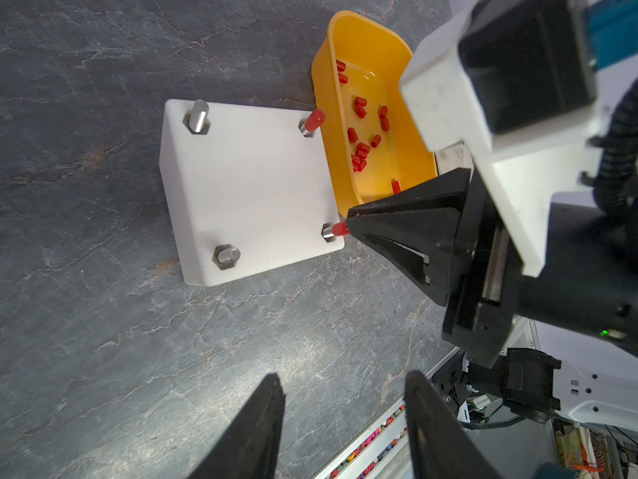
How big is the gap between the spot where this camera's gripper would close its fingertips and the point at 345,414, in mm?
279

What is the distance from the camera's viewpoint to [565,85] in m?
0.062

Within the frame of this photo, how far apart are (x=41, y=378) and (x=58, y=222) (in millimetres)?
103

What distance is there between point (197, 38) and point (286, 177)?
0.667ft

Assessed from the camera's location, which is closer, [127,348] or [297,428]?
[127,348]

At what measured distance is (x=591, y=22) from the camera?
2.51 inches

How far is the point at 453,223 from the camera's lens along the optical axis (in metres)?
0.118

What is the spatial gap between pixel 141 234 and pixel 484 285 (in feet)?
0.854

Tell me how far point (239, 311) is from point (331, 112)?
229 millimetres

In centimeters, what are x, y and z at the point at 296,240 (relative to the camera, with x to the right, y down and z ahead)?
(-1.5, 0.1, 19.8)

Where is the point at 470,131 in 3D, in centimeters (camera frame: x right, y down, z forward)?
(4.5, -3.0, 7.6)

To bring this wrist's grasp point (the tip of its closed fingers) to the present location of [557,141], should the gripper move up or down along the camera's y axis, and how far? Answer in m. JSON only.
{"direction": "up", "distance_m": 0.074}

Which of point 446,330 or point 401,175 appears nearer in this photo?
point 446,330

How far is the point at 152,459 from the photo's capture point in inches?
9.10

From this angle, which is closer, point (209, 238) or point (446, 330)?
point (446, 330)

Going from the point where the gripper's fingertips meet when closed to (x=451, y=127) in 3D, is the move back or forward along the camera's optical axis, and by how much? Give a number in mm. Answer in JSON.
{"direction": "back", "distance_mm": 17}

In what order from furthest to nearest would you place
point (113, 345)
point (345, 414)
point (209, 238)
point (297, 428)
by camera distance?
point (345, 414) → point (297, 428) → point (113, 345) → point (209, 238)

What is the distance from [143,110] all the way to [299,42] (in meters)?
0.214

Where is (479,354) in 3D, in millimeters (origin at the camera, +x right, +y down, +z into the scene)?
(76, 51, 123)

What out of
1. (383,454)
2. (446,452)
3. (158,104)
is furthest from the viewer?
(383,454)

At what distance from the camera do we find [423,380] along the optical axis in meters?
0.084

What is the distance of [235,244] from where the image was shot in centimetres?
17.5

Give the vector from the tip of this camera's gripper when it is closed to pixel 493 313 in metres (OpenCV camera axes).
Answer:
(0.065, -0.021, 0.011)

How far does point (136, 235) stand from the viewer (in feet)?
0.795

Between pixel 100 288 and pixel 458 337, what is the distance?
0.259 m

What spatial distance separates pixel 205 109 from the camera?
0.162m

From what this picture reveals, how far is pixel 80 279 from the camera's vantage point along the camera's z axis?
0.725 feet
